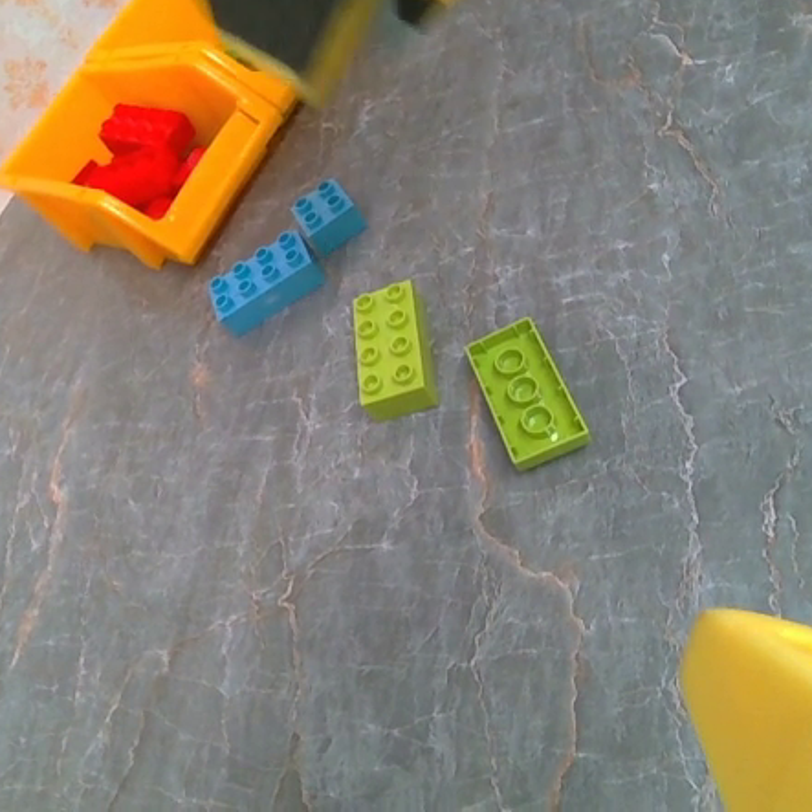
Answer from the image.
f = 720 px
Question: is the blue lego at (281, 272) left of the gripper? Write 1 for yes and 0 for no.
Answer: 1

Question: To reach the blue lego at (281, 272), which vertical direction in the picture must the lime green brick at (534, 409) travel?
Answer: up

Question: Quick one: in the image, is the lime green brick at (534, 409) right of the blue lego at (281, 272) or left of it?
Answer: right

